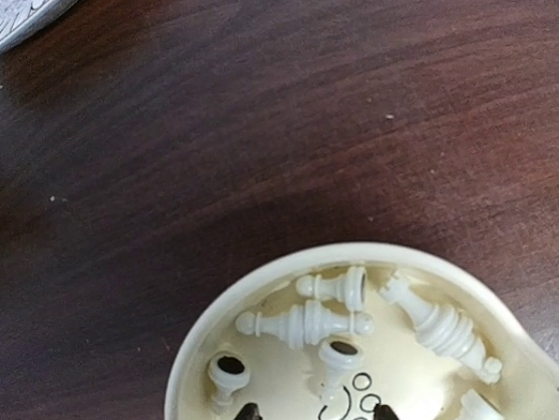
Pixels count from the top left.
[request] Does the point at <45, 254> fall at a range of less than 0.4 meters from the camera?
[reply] Yes
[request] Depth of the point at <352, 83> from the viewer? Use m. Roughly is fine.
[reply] 0.15
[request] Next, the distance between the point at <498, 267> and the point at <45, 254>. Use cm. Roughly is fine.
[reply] 22
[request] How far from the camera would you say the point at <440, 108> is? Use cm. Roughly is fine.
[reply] 14
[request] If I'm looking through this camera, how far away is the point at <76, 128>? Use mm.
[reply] 170
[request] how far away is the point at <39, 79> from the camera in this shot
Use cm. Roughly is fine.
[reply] 18
